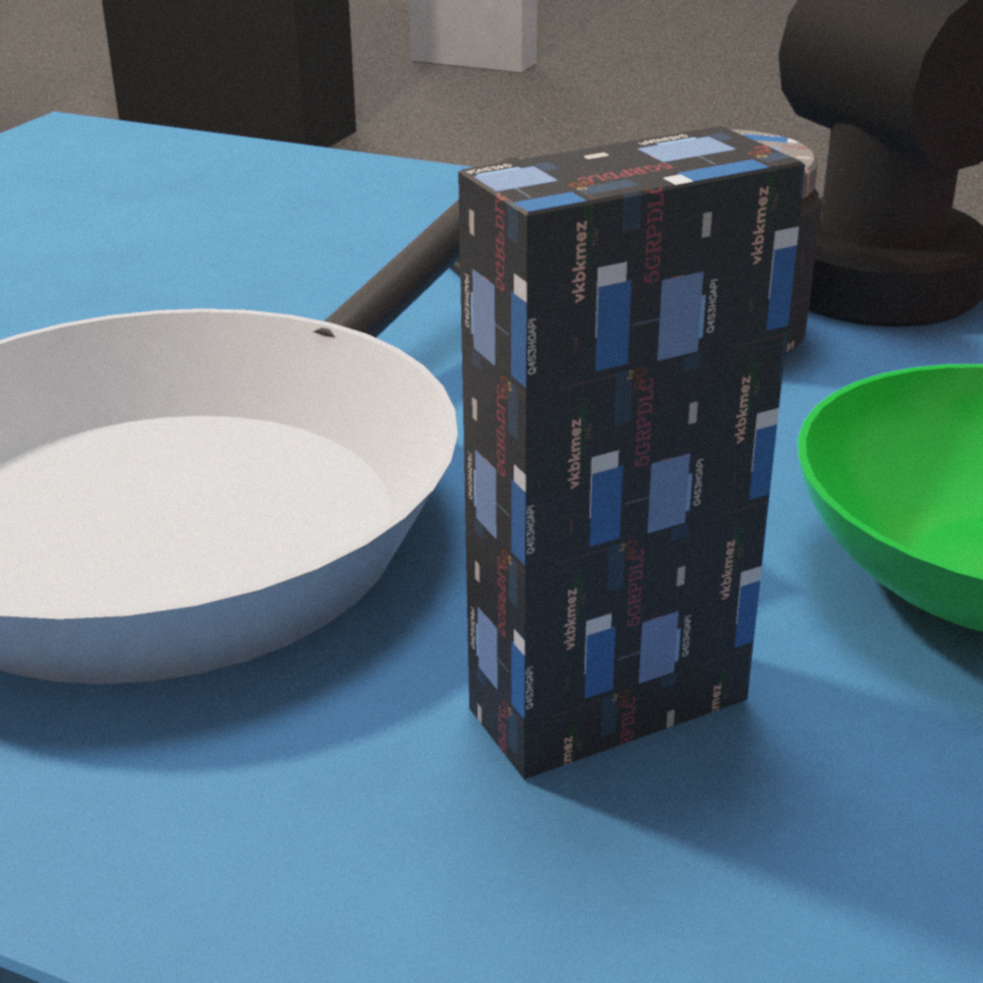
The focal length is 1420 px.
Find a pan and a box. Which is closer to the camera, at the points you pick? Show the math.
Pan: pixel (210, 477), depth ≈ 59.8 cm
Box: pixel (619, 432), depth ≈ 39.4 cm
Comparison: 39.4 < 59.8
Answer: box
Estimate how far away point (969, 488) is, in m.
0.58
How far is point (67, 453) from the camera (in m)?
0.62
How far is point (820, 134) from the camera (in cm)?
330.5
